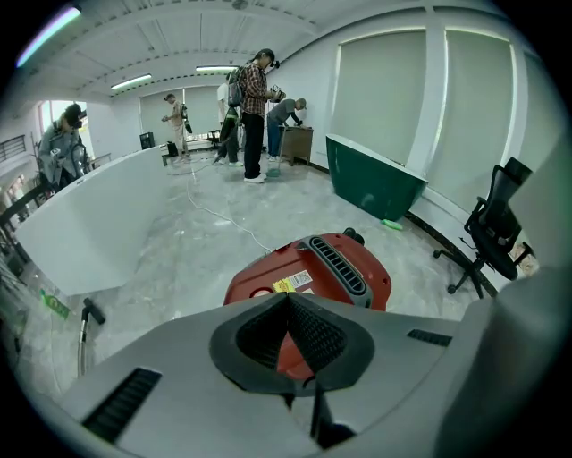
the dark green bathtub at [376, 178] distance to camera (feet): 3.6
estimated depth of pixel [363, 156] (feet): 3.6
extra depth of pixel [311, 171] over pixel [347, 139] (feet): 2.7
